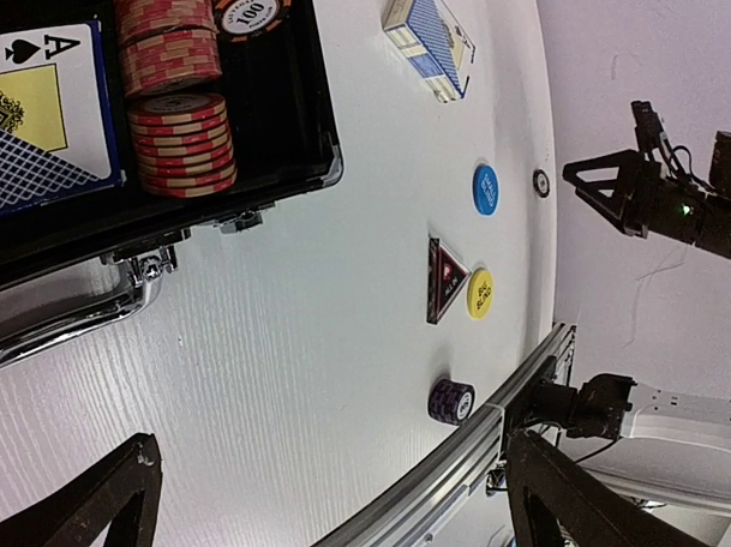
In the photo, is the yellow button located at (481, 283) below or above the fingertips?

above

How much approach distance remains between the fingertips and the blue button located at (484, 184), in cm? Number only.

31.1

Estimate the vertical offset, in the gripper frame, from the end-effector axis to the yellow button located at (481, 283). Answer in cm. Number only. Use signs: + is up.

-10.7

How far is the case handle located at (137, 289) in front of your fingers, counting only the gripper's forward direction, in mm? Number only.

65

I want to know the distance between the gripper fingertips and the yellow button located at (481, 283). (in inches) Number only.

13.0

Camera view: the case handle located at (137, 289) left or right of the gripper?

left

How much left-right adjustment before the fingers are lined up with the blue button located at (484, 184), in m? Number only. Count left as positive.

-0.146

